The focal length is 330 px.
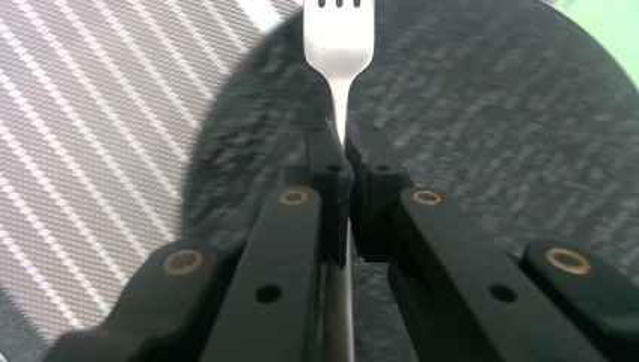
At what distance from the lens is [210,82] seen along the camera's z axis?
0.15 m

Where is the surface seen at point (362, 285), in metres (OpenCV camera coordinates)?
(0.018, 0.043, 0.132)

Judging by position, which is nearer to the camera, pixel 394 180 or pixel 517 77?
pixel 394 180

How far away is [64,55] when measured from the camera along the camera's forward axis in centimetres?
14.1

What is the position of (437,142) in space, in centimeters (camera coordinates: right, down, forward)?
(5.2, -1.7, 14.2)

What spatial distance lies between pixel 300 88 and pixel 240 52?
39 millimetres

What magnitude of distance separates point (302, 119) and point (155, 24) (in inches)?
3.20

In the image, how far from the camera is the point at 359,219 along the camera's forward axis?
8.9 cm

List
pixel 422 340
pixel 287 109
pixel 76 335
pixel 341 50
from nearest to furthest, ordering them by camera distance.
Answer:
pixel 76 335 < pixel 422 340 < pixel 341 50 < pixel 287 109

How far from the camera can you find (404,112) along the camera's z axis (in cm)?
14.1

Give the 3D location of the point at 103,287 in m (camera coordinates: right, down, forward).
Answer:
(-0.090, 0.045, 0.136)

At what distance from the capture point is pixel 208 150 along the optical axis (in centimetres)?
12.4

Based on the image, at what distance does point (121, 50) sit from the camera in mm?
143

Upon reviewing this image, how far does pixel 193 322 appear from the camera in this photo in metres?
0.05

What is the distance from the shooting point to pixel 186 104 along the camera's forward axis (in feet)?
0.48

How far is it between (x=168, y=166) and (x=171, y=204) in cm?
1.7

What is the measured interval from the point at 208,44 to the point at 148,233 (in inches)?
3.46

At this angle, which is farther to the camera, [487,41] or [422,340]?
[487,41]

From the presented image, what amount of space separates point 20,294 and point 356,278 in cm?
13.7

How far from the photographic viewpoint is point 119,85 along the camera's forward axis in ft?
0.47

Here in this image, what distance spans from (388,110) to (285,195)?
78mm

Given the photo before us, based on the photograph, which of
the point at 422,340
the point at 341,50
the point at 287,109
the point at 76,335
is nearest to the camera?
the point at 76,335

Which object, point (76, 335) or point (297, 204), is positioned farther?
point (297, 204)
